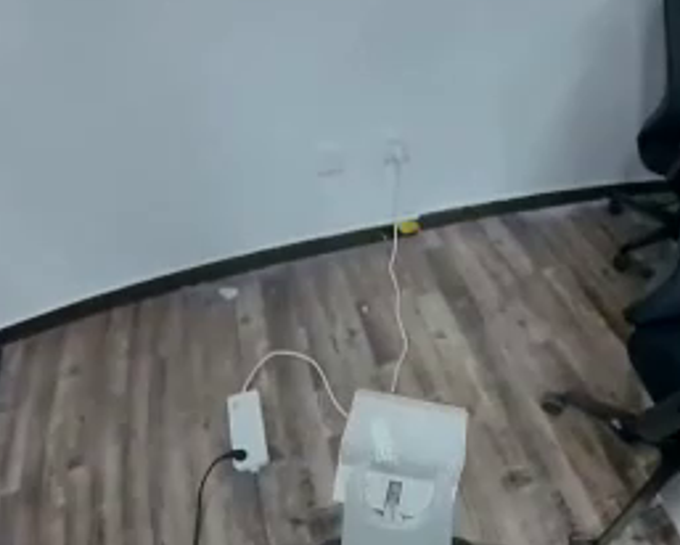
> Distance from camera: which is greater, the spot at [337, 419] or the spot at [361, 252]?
The spot at [361, 252]
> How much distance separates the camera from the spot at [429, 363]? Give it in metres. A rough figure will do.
1.11 metres
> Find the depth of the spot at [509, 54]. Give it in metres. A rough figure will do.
1.13 metres
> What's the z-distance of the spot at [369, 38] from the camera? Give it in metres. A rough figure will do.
1.06 metres
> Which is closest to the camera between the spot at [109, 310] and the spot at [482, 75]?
The spot at [482, 75]
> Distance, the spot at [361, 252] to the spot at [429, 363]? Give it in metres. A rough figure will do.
0.53 metres
